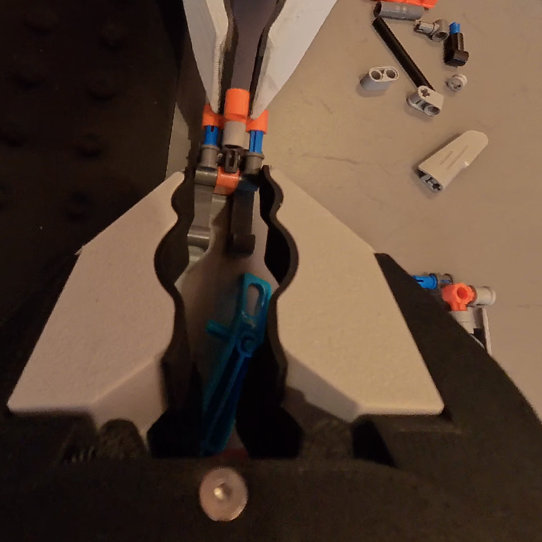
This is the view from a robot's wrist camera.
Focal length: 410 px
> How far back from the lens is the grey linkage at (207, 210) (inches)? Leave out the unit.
5.9
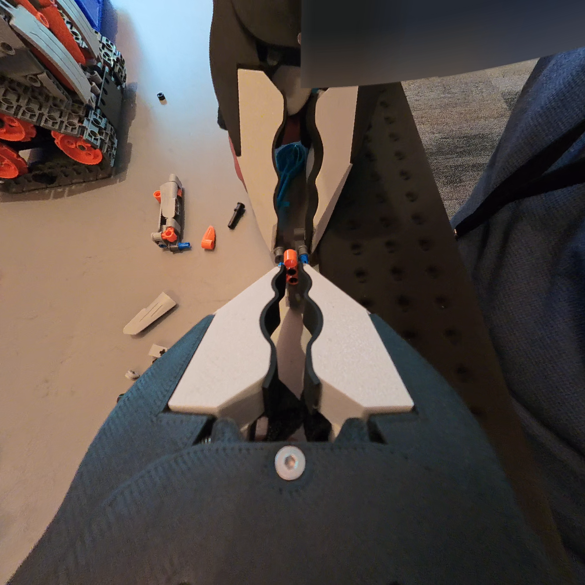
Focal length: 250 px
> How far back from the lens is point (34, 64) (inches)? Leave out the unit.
7.4
